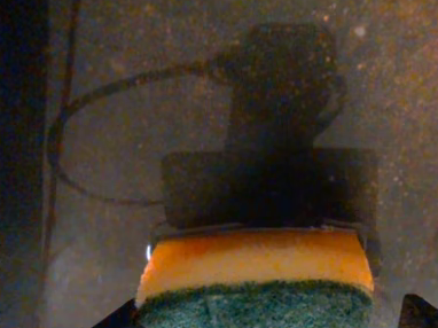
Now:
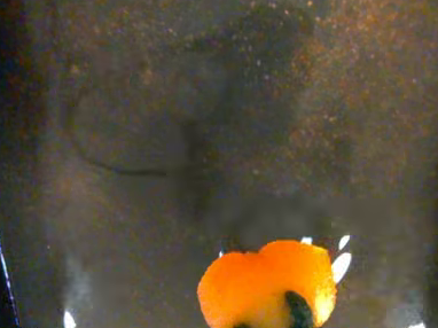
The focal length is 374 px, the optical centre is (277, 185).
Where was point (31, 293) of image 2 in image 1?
[4, 325]
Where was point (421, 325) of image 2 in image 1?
out of view
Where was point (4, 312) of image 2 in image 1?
out of view
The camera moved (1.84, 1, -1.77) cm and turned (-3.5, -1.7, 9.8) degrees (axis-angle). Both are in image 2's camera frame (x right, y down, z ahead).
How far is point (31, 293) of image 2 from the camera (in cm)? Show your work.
Same point in image 1: (4, 325)
Lens distortion: small
With the camera's turn undone = (4, 325) rotated by (3.5, 1.7, -9.8) degrees = (51, 338)
Shift in y = 338 − 293 = 45 px
Pixels from centre = 338 − 185 = 153 px
Depth = (focal length × move down − pixels from centre × move ahead) ÷ shift = (374 × 1 − 153 × (-1.77)) ÷ 45 = (374 − (-270.81)) ÷ 45 = 644.81 ÷ 45 = 14.3 cm
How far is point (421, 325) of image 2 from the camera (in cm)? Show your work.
Same point in image 1: out of view, so can't triangulate
Estimated depth ≈ 14.8 cm
